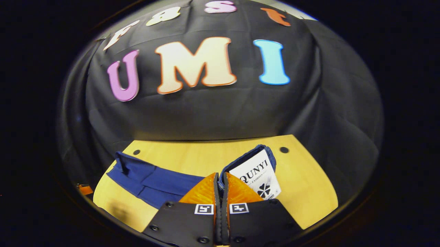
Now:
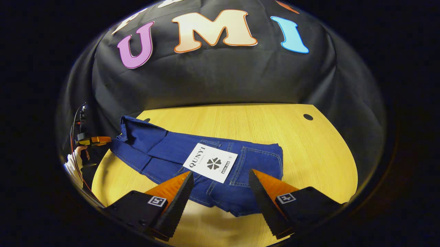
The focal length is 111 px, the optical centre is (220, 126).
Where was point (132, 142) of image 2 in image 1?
[127, 173]
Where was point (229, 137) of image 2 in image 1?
[208, 174]
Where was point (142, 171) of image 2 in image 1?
[138, 196]
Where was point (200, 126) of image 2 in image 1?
[183, 163]
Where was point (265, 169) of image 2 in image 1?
hidden
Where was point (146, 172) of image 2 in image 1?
[141, 197]
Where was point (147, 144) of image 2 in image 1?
[140, 176]
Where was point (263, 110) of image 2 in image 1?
[241, 146]
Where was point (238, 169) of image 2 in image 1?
hidden
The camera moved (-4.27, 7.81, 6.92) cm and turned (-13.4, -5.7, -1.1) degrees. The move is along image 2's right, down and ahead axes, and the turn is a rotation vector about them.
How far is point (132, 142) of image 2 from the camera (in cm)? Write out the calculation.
Same point in image 1: (127, 173)
Lens distortion: too large to triangulate
Estimated depth ~ 35.2 cm
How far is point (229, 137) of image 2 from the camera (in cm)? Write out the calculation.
Same point in image 1: (208, 174)
Lens distortion: too large to triangulate
Estimated depth ~ 38.6 cm
